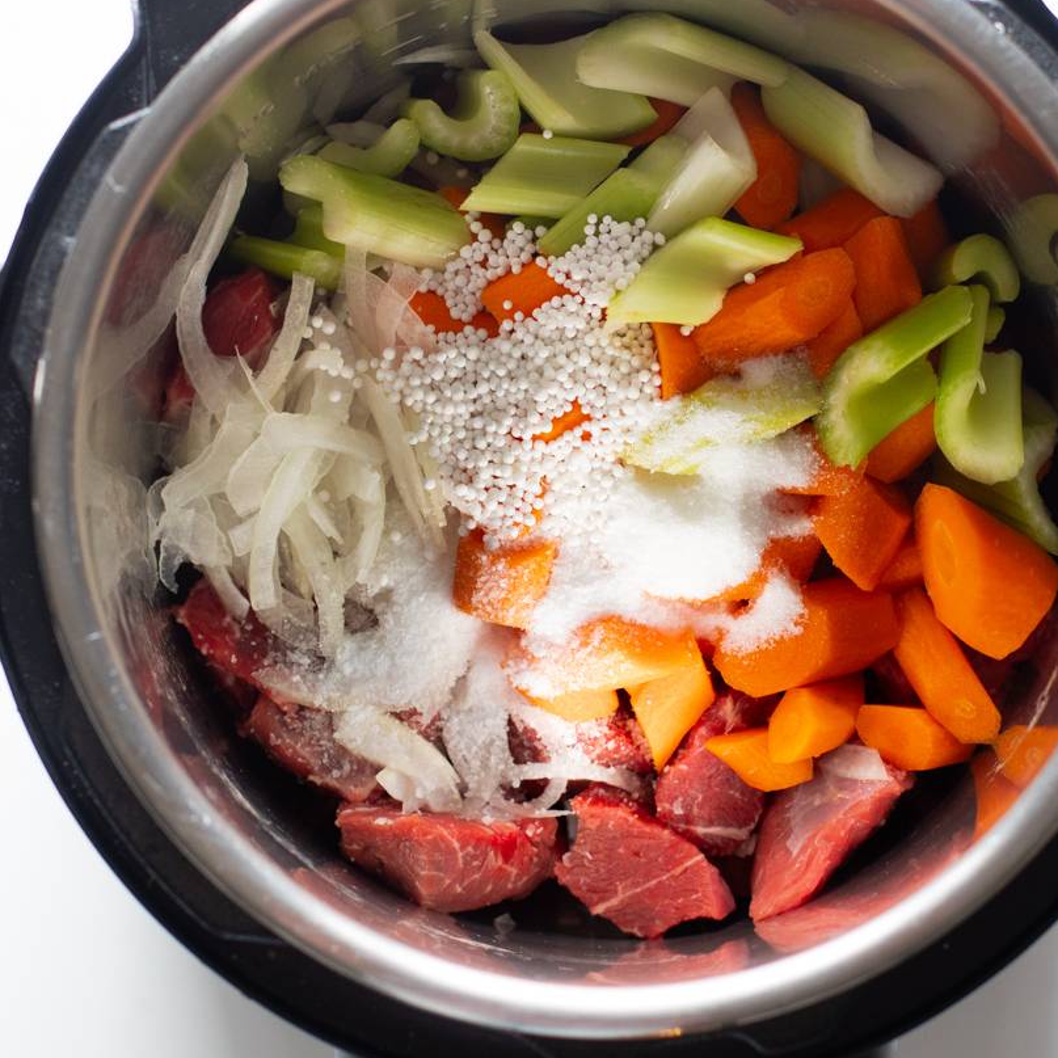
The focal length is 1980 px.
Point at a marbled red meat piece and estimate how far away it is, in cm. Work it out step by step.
Position in the image: (450, 855)
Endpoints: (340, 841), (553, 865)
Apparent span = sqrt((553 - 340)^2 + (865 - 841)^2) = 214 px
Physical span: about 5.1 cm
Depth = focal length * physical span / apparent span = 1980 * 5.1 / 214 = 47.2 cm
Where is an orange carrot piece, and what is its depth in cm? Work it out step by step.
Position in the image: (816, 640)
Endpoints: (728, 682), (890, 603)
Apparent span = sqrt((890 - 728)^2 + (682 - 603)^2) = 180 px
Physical span: about 4.4 cm
Depth = focal length * physical span / apparent span = 1980 * 4.4 / 180 = 48.4 cm
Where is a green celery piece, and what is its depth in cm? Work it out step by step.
Position in the image: (673, 58)
Endpoints: (581, 53), (791, 67)
Apparent span = sqrt((791 - 581)^2 + (67 - 53)^2) = 210 px
Physical span: about 5.0 cm
Depth = focal length * physical span / apparent span = 1980 * 5.0 / 210 = 47.1 cm
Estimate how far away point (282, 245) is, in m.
0.485
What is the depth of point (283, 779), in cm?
49.1
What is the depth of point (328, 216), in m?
0.476
